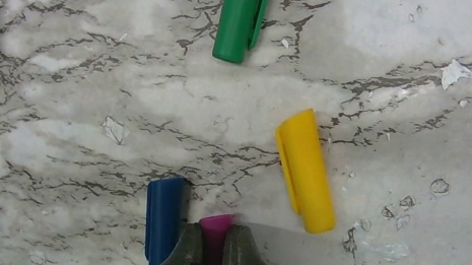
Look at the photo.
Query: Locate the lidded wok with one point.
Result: no lidded wok in this image
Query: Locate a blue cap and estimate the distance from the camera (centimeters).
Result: (165, 217), 14.7 cm
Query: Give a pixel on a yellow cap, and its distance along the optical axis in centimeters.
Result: (304, 170), 13.4 cm
